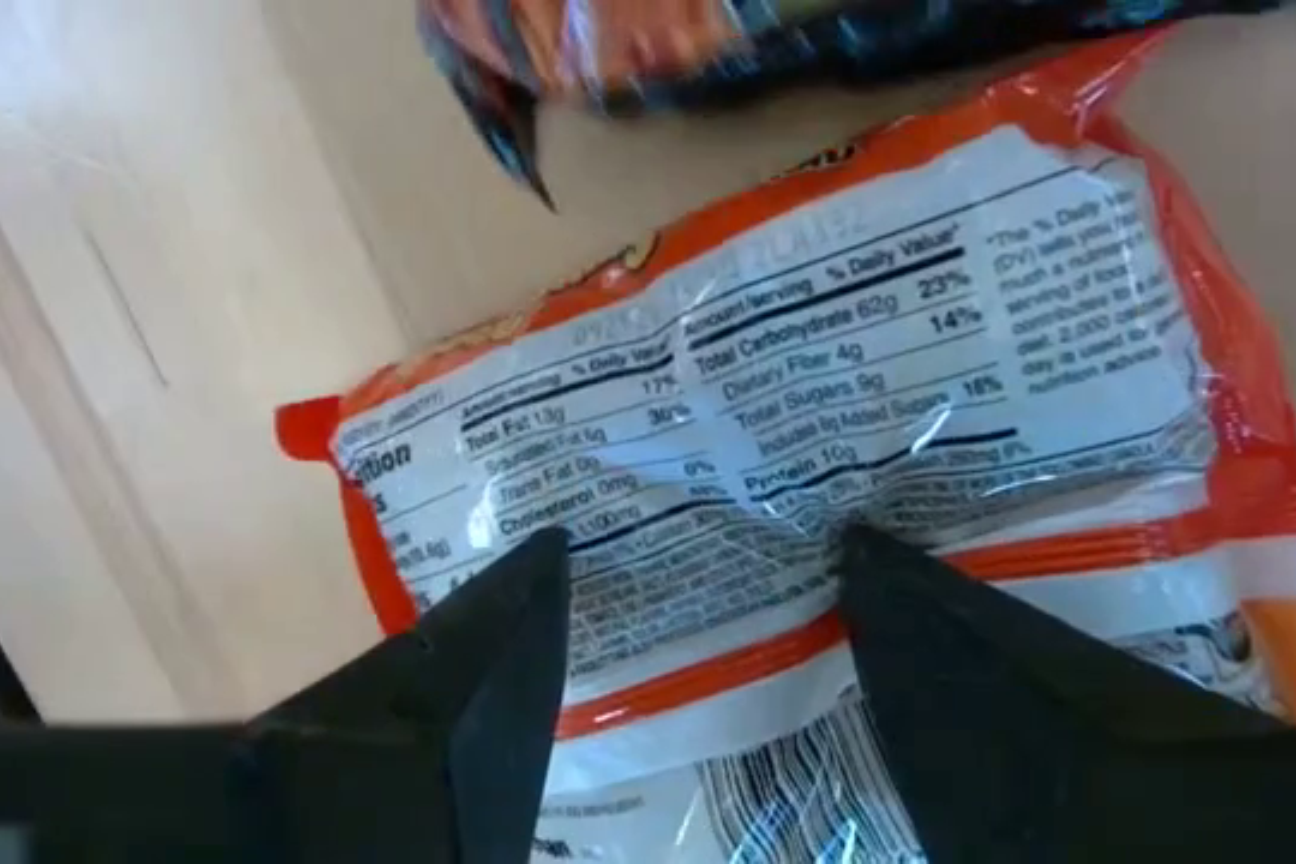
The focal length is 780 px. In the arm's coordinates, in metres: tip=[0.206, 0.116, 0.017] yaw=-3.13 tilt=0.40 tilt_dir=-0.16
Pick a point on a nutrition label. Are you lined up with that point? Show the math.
Nutrition label: at (838, 409)
Spot straight below the gripper: (717, 563)
Error right in the image ≈ 0.014 m
Error up in the image ≈ 0.024 m
Image right, in the arm's axes = (cos(yaw), sin(yaw)) = (cos(-3.13), sin(-3.13)) = (-1.000, -0.012)
Image up, in the arm's axes = (-sin(yaw), cos(yaw)) = (0.012, -1.000)
Move = error right × image right + error up × image up = 0.014 × (-1.000, -0.012) + 0.024 × (0.012, -1.000) = (-0.014, -0.024) m
Target = tip + move = (0.206, 0.116) + (-0.014, -0.024) = (0.192, 0.092) m
Length of the move = √((-0.014)² + (-0.024)²) = 0.028 m
Lined up (within 0.02 m)? 0.028 ≥ 0.02, so no
